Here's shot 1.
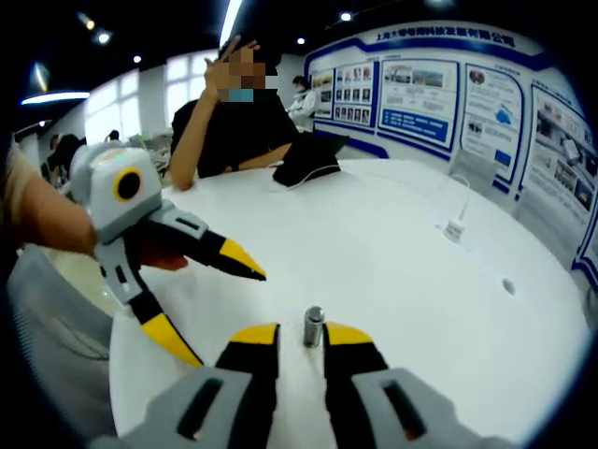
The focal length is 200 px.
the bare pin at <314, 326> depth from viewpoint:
14.1 cm.
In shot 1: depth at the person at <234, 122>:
53.1 cm.
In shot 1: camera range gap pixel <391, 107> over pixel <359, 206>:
156.7 cm.
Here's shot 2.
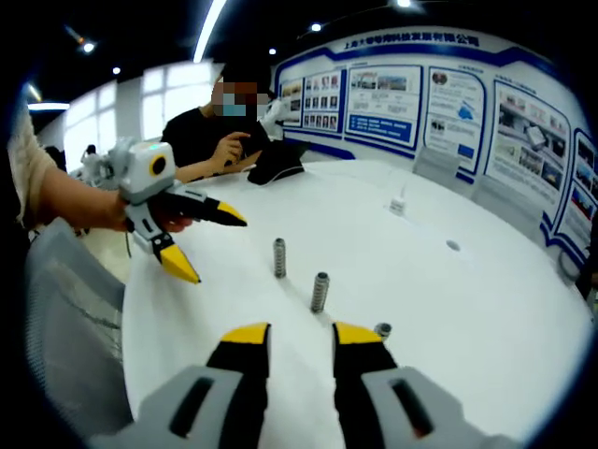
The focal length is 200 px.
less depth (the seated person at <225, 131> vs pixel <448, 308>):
Pixel <448, 308>.
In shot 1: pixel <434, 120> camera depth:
151.6 cm.
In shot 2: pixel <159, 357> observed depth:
13.5 cm.
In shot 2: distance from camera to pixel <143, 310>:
18.1 cm.
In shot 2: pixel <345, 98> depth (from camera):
234.0 cm.
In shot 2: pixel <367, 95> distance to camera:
202.7 cm.
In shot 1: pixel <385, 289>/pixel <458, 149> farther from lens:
Pixel <458, 149>.
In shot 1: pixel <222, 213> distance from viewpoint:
36.7 cm.
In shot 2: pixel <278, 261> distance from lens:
25.2 cm.
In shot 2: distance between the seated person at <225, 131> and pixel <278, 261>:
63.8 cm.
